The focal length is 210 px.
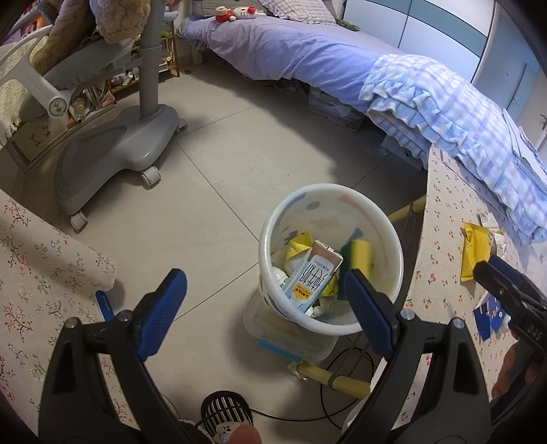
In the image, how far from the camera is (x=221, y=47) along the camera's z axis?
2.737 feet

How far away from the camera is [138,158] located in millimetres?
571

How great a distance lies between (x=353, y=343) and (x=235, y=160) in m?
0.677

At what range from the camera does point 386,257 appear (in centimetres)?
25.2

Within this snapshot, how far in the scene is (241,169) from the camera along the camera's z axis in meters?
0.687

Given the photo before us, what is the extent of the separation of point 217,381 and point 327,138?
920 millimetres

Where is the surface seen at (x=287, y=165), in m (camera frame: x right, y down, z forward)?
(0.078, -0.174, 0.715)

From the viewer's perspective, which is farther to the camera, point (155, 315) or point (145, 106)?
point (145, 106)

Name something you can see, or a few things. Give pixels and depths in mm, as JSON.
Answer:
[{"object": "yellow-and-green sponge", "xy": [359, 256], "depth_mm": 269}, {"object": "white plastic trash bin", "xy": [393, 246], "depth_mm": 240}, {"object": "milk carton", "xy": [313, 278], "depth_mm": 280}]

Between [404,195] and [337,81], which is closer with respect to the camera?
[337,81]

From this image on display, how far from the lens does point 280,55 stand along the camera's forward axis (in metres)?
0.660

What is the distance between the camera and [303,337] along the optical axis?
0.330 m

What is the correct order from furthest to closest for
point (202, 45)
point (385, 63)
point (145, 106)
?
point (202, 45) → point (145, 106) → point (385, 63)

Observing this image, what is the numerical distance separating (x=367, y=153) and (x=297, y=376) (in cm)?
84.6

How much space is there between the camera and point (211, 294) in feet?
1.559

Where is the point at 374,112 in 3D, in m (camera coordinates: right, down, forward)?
(0.313, -0.292, 0.490)

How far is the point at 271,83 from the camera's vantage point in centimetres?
102.0

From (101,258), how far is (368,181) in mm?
845
